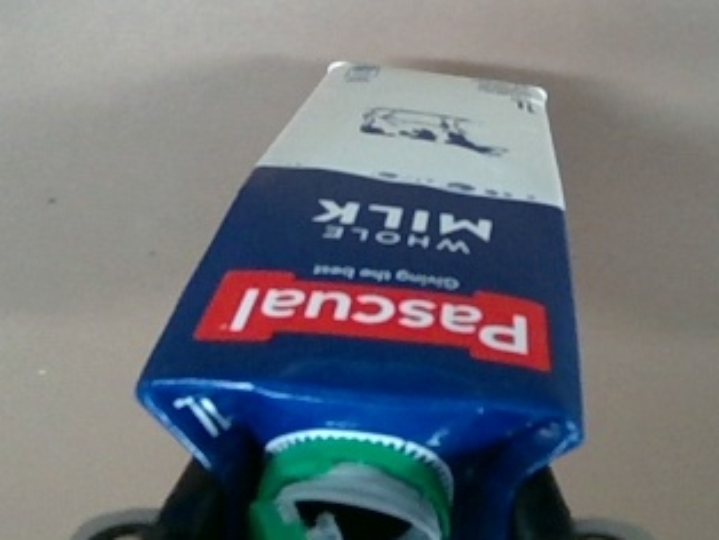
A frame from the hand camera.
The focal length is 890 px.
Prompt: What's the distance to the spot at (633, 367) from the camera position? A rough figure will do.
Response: roughly 16 inches

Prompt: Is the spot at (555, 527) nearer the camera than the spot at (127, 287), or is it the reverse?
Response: the spot at (555, 527)

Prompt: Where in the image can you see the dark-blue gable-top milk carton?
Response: (390, 298)

